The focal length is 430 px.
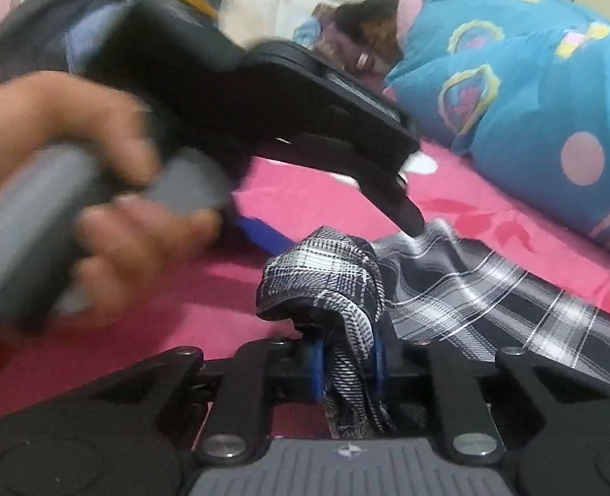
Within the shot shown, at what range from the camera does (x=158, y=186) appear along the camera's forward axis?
14.8cm

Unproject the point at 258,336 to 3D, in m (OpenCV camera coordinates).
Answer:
(-0.024, 0.045, 0.216)

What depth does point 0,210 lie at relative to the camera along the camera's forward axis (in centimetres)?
10.4

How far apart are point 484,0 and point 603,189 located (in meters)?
0.59

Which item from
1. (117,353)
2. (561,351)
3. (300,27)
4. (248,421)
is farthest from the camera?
(300,27)

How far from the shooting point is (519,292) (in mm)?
281

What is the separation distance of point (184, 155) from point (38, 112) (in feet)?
0.21

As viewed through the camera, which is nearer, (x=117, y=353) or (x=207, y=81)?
(x=207, y=81)

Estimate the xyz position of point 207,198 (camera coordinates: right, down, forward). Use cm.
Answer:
(-3.9, -2.0, 16.9)

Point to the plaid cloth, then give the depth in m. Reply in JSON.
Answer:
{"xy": [498, 302], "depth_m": 0.263}

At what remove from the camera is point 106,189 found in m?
0.13

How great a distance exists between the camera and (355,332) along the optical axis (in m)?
0.11

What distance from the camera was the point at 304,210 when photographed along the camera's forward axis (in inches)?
14.23

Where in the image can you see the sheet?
(238,193)

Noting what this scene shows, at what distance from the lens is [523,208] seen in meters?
0.48

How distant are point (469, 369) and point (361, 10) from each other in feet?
3.75

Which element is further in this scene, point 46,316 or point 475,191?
point 475,191

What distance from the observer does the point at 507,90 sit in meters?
0.52

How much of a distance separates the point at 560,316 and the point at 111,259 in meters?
0.28
